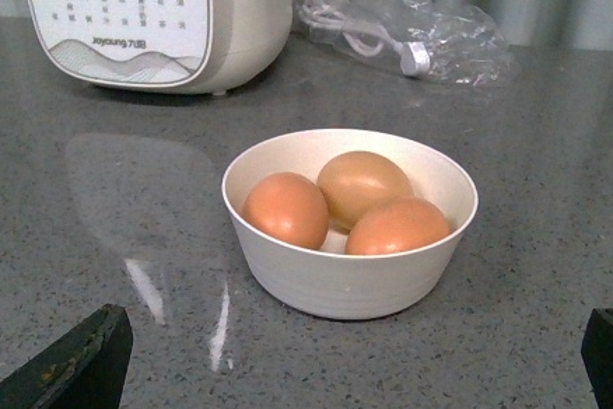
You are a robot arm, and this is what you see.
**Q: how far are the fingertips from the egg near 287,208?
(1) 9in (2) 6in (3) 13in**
(2)

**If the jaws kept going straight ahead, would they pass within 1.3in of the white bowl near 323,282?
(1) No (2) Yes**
(1)

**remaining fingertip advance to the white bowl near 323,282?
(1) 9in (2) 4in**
(2)

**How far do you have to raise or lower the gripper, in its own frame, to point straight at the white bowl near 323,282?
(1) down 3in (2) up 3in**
(1)

